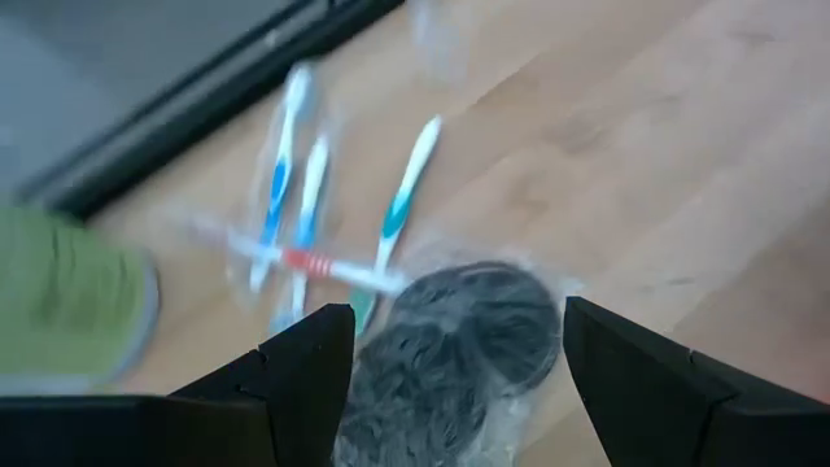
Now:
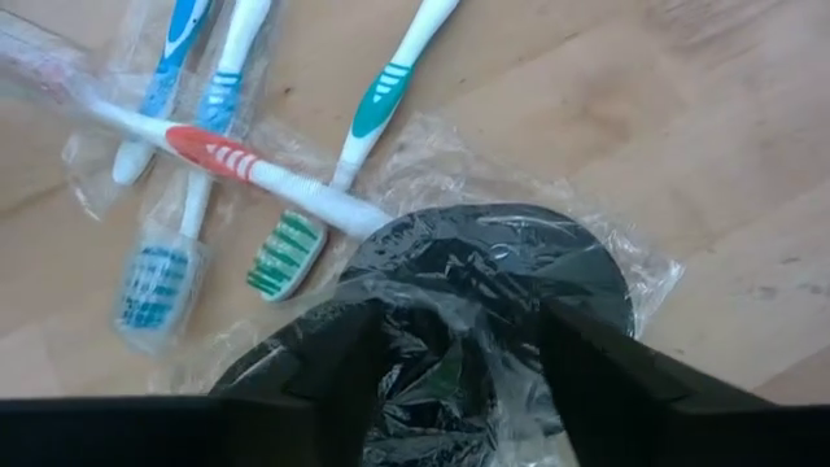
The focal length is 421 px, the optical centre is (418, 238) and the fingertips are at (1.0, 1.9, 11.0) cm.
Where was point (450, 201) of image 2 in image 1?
[445, 266]
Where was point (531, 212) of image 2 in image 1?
[491, 266]
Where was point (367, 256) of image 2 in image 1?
[401, 304]
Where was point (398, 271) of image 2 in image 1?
[418, 309]
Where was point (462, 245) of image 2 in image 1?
[453, 292]
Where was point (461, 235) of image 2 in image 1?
[450, 285]
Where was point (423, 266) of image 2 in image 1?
[433, 306]
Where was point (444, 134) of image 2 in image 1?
[436, 228]
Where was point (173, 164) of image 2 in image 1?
[284, 271]
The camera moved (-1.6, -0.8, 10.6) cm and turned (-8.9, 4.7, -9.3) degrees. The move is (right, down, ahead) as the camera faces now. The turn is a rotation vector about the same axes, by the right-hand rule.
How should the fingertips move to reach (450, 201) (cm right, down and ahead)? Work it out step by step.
Same point in image 1: (445, 266)
Lens distortion: small
Corrected for the turn = (445, 266) rotated by (8.9, -4.7, 9.3) degrees = (411, 202)
Disparity in x = 411 - 450 = -39 px
Pixels from centre = 411 - 418 = -7 px
Depth = (focal length * move right - pixels from centre * move ahead) / disparity = (421 * (-1.6) - (-7) * 10.6) / (-39) = (-673.6 - (-74.2)) / (-39) = -599.4 / (-39) = 15.4 cm
Right of the camera = (x - centre x) * depth / focal length = (450 - 418) * 15.4 / 421 = 1.2 cm
Down from the camera = (y - centre y) * depth / focal length = (201 - 238) * 15.4 / 421 = -1.4 cm
From the fingertips = (right, down, depth) - fingertips = (1.2, -1.4, 15.4) - (1.0, 1.9, 11.0) = (0.2, -3.3, 4.4) cm
If I closed now, would that point be between the fingertips? no
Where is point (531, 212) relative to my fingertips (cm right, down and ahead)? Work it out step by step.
Same point in image 1: (491, 266)
Lens distortion: small
Corrected for the turn = (491, 266) rotated by (8.9, -4.7, 9.3) degrees = (456, 209)
Disparity in x = 456 - 531 = -75 px
Pixels from centre = 456 - 418 = 38 px
Depth = (focal length * move right - pixels from centre * move ahead) / disparity = (421 * (-1.6) - 38 * 10.6) / (-75) = (-673.6 - 402.8) / (-75) = -1076.4 / (-75) = 14.4 cm
Right of the camera = (x - centre x) * depth / focal length = (531 - 418) * 14.4 / 421 = 3.9 cm
Down from the camera = (y - centre y) * depth / focal length = (212 - 238) * 14.4 / 421 = -0.9 cm
From the fingertips = (right, down, depth) - fingertips = (3.9, -0.9, 14.4) - (1.0, 1.9, 11.0) = (2.9, -2.8, 3.4) cm
If I closed now, would that point be between the fingertips? no
